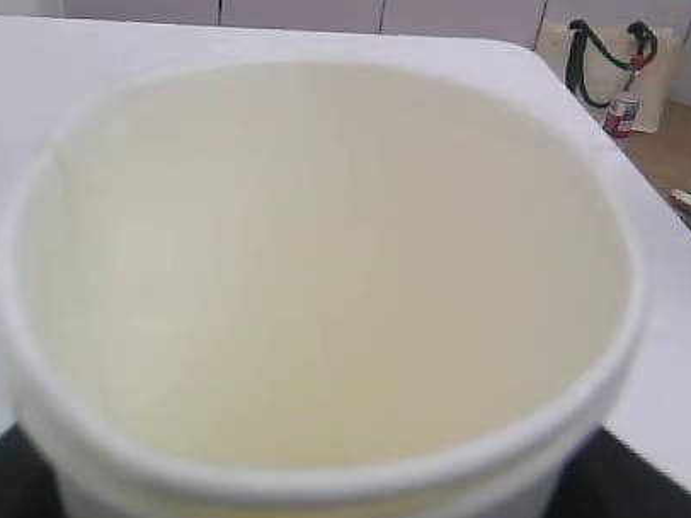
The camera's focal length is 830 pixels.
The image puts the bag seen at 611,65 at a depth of 222 centimeters.
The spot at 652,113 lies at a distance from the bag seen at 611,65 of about 18 centimeters.
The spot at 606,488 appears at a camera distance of 9 centimeters.
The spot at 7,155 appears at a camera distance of 33 centimeters.
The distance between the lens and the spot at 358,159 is 13 centimeters.
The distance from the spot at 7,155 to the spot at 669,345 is 26 centimeters.
